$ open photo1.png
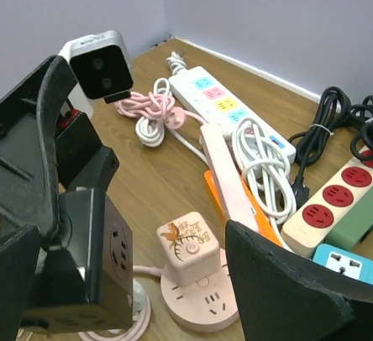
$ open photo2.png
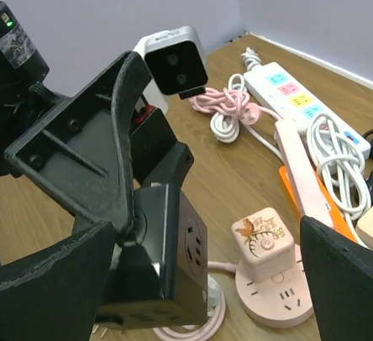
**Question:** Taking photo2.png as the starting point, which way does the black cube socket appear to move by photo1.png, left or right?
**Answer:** left

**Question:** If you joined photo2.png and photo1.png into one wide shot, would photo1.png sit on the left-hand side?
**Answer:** no

